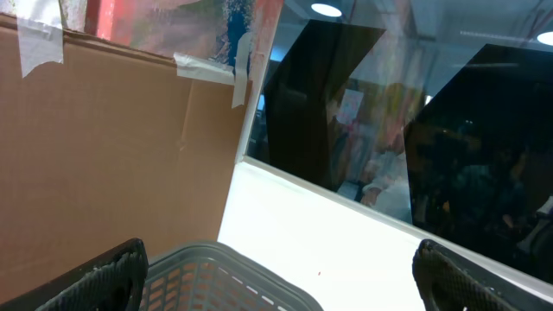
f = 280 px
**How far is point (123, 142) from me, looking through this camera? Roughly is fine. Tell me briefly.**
Point (123, 142) is at a depth of 21 inches.

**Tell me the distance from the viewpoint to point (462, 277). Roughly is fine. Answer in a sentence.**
The distance from the camera to point (462, 277) comes out to 3 inches.

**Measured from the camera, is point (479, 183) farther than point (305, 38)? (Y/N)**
N

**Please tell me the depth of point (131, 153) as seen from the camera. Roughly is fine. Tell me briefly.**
The z-distance from the camera to point (131, 153) is 22 inches.

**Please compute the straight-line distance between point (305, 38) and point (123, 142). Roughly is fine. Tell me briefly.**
The distance from point (305, 38) to point (123, 142) is 21 inches.

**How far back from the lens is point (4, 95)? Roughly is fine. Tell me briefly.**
In camera coordinates, point (4, 95) has a depth of 15 inches.

